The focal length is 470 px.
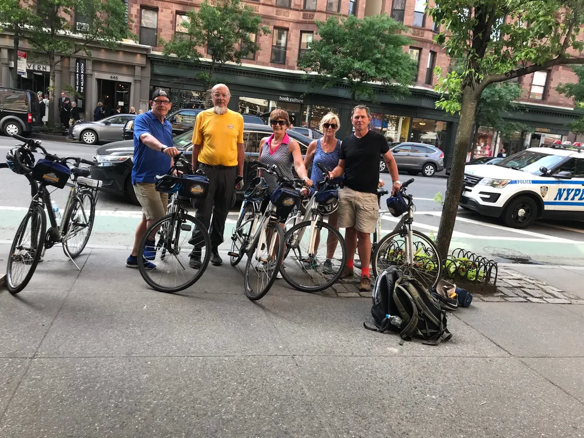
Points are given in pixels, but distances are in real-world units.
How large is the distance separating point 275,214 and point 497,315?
2568 millimetres

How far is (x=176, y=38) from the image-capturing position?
25438 mm

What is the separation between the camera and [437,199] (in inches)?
246

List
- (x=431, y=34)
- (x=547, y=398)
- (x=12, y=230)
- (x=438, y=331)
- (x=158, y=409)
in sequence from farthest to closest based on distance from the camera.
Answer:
(x=431, y=34)
(x=12, y=230)
(x=438, y=331)
(x=547, y=398)
(x=158, y=409)

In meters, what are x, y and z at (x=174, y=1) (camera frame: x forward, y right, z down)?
(27.89, -7.02, -12.97)

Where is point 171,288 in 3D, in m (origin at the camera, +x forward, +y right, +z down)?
(4.60, -1.18, 0.68)

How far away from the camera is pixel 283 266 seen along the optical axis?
5.08 m

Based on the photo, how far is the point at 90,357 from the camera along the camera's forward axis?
330cm

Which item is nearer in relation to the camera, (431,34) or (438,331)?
(438,331)

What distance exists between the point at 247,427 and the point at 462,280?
12.5 ft

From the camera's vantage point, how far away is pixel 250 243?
5164 mm

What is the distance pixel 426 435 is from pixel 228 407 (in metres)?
1.20

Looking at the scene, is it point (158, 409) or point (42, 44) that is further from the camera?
point (42, 44)

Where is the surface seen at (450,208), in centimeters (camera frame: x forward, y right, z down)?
(572, 194, -13)

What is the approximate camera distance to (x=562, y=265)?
25.2 feet

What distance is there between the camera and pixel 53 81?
22625 mm

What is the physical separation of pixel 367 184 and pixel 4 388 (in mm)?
3765

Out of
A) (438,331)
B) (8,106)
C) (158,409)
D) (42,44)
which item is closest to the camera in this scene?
(158,409)

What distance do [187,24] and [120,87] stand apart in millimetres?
6529

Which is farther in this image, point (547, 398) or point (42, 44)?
point (42, 44)

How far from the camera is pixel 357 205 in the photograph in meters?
5.19

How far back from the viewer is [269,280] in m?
4.46

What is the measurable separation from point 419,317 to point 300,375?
1.38 m
